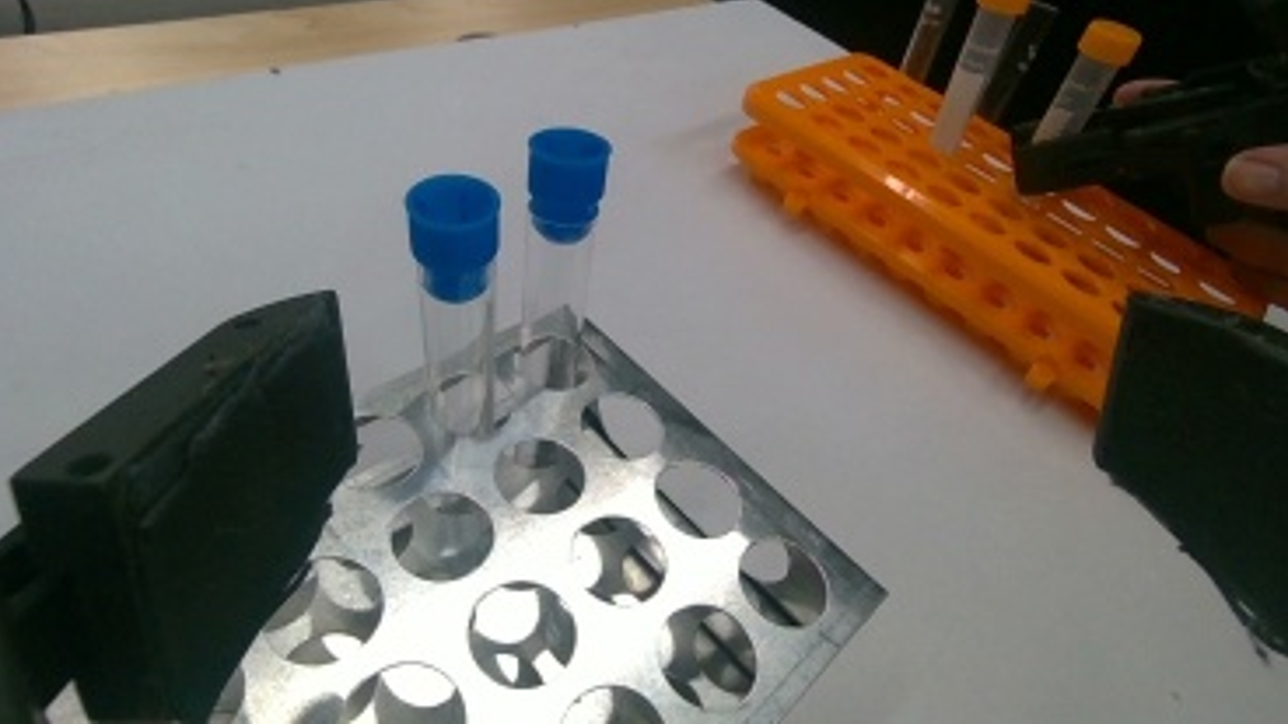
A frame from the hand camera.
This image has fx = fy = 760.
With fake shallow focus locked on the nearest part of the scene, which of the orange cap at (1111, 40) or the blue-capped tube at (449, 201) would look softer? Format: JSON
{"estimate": "the orange cap"}
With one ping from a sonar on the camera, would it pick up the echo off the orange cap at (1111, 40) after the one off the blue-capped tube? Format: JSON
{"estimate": "yes"}
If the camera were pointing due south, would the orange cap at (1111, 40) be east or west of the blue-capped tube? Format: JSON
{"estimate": "west"}
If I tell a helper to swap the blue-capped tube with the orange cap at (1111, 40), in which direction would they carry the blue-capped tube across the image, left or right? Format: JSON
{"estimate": "right"}
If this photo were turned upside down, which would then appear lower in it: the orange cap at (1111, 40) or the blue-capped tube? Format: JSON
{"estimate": "the orange cap"}
